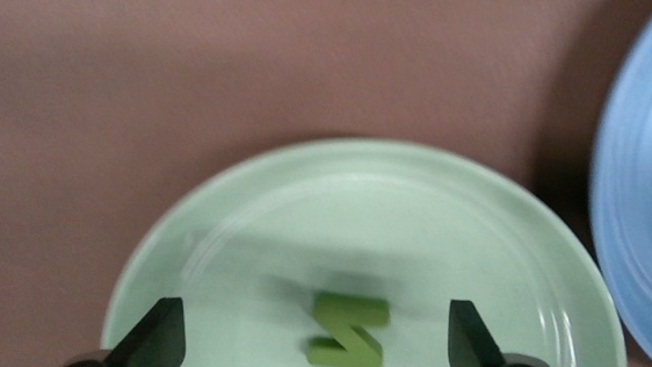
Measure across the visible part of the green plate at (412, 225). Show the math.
Actual size: about 17.3 cm
Opposite edges: (118, 283), (602, 283)
Apparent size = 602 - 118 = 484 px
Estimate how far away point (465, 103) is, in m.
0.176
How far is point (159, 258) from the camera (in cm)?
16.8
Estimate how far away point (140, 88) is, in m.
0.178
